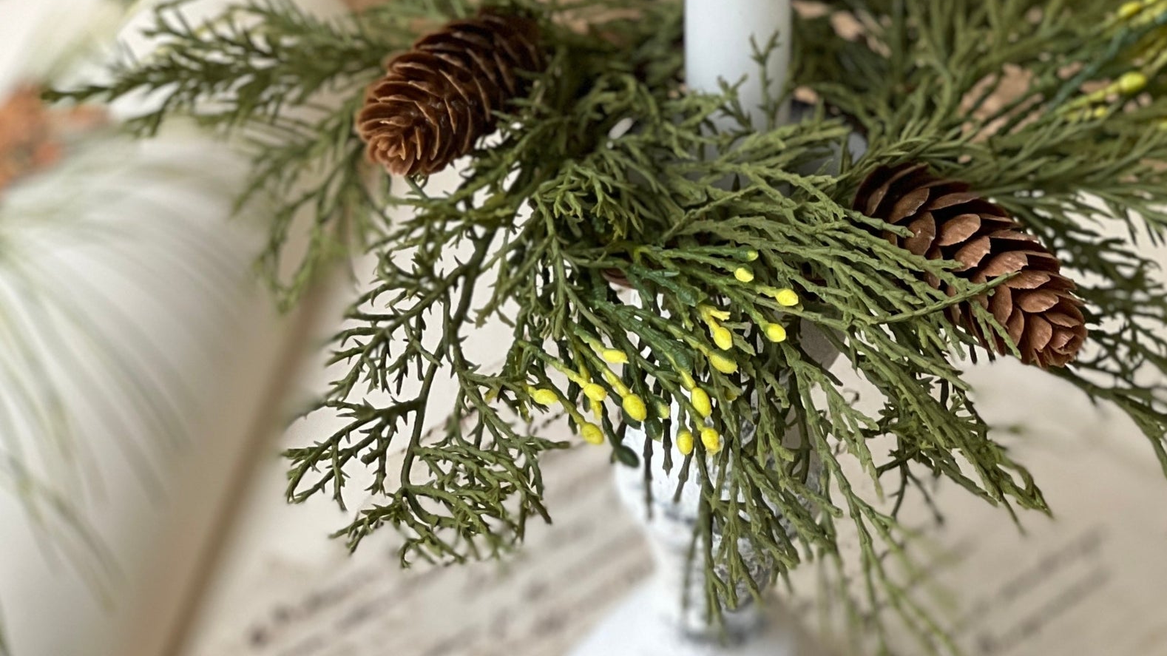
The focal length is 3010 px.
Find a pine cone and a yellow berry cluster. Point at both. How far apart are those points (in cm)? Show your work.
Pine cone: at (985, 262), depth ≈ 52.9 cm
Yellow berry cluster: at (681, 376), depth ≈ 52.6 cm
Difference in the image plane ≈ 5.7 cm
Depth difference = 52.9 − 52.6 = 0.3 cm
Total distance = √(difference in the image plane² + depth difference²) = √(5.7² + 0.3²) = 5.7 cm
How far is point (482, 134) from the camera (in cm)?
55.9
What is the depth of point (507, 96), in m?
0.570
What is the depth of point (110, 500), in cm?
71.6
